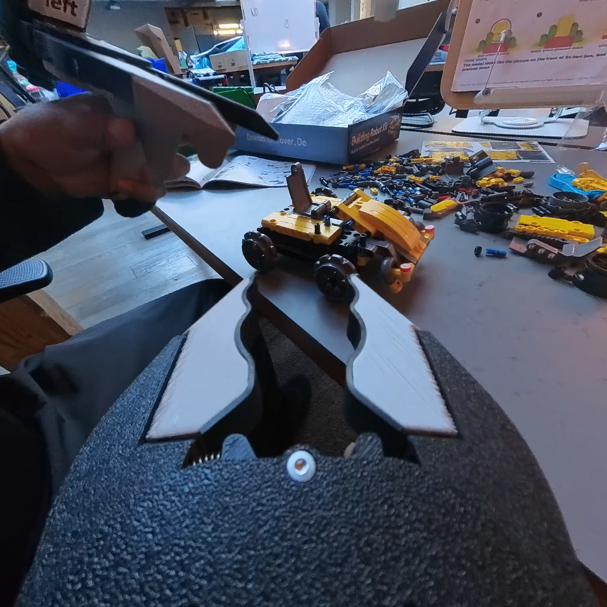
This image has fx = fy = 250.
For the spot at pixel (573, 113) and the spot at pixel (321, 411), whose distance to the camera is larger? the spot at pixel (321, 411)
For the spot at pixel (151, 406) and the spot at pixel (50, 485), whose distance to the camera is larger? the spot at pixel (50, 485)
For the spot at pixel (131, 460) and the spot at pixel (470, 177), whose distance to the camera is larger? the spot at pixel (470, 177)
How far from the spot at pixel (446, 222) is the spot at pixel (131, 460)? about 12.8 in
